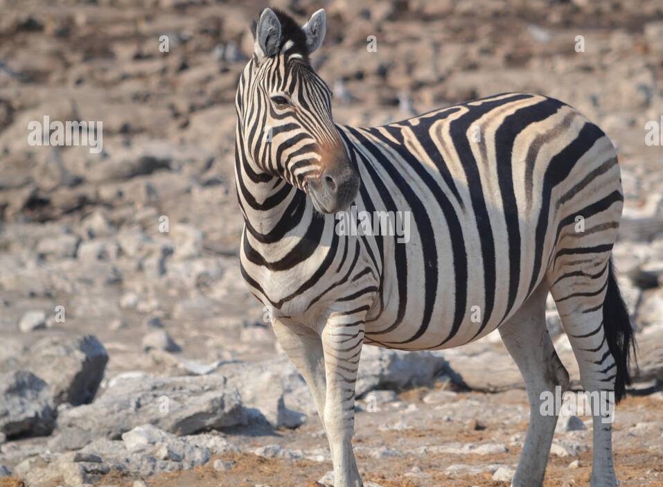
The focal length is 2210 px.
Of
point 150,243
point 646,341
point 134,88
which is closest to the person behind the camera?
point 646,341

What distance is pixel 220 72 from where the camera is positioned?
45.0 m

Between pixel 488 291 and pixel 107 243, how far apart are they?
697 inches

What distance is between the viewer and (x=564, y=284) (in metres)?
12.2

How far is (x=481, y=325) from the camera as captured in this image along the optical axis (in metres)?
11.5

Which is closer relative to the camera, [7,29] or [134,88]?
[134,88]

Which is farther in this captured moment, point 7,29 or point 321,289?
point 7,29

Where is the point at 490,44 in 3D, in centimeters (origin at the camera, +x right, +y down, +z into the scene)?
(349, -436, 4831)

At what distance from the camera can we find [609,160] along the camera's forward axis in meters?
12.4

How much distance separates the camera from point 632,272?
22289 mm

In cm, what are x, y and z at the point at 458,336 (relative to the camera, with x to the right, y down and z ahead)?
(66, 48, 1149)

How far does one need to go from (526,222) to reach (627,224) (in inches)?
588

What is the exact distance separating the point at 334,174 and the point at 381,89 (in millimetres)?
33635

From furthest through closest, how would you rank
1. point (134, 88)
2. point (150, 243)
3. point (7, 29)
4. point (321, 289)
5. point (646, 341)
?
point (7, 29) > point (134, 88) > point (150, 243) > point (646, 341) > point (321, 289)

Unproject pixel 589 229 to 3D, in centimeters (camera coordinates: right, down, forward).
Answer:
(142, -8, 1214)

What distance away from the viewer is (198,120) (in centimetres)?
3938

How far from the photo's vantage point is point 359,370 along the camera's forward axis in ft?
58.5

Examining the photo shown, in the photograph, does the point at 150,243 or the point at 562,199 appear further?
the point at 150,243

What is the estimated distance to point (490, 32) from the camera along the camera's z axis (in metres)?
50.3

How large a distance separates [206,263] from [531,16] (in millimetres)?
26857

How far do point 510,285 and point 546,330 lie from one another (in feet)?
3.96

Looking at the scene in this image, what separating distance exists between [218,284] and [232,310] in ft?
5.22

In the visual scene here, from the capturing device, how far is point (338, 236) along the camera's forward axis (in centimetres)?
1033
